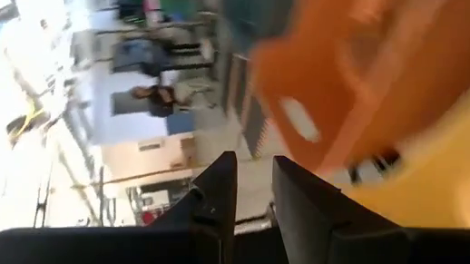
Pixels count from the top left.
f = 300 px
distance from fingertips to the orange bin @ (377, 51) = 25.5 cm.
